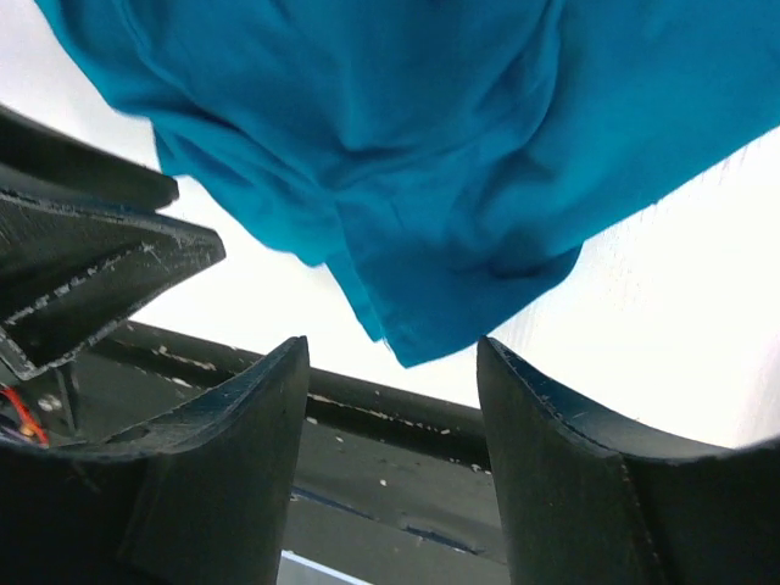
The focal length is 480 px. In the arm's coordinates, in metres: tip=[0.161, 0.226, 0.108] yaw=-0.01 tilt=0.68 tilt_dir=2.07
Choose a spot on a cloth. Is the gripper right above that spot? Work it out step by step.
Cloth: at (434, 149)
Spot straight below the gripper: (433, 298)
Error right in the image ≈ -0.005 m
Error up in the image ≈ 0.058 m
Image right, in the arm's axes = (cos(yaw), sin(yaw)) = (cos(-0.01), sin(-0.01)) = (1.000, -0.010)
Image up, in the arm's axes = (-sin(yaw), cos(yaw)) = (0.010, 1.000)
Move = error right × image right + error up × image up = -0.005 × (1.000, -0.010) + 0.058 × (0.010, 1.000) = (-0.004, 0.058) m
Goal = tip + move = (0.161, 0.226) + (-0.004, 0.058) = (0.157, 0.284) m
Length of the move = √((-0.004)² + 0.058²) = 0.058 m
Lined up (within 0.02 m)? 0.058 ≥ 0.02, so no
